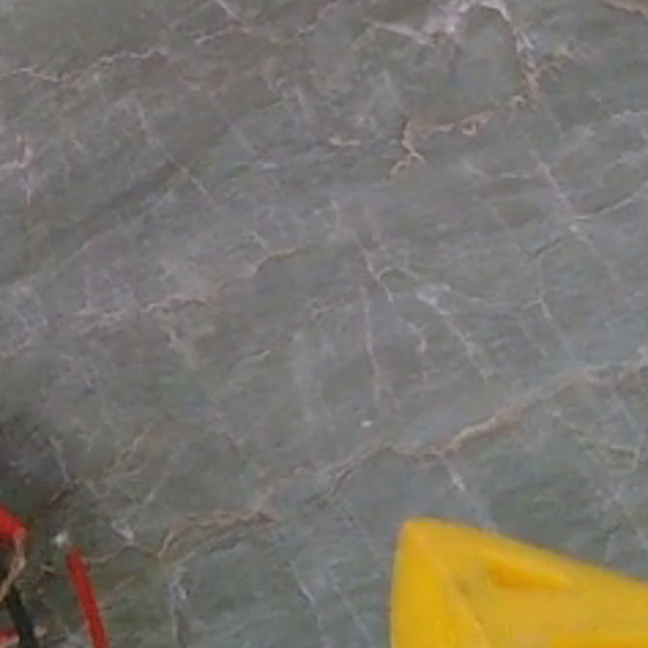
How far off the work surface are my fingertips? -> 0.158 metres
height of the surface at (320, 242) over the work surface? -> 0.000 metres
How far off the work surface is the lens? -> 0.248 metres
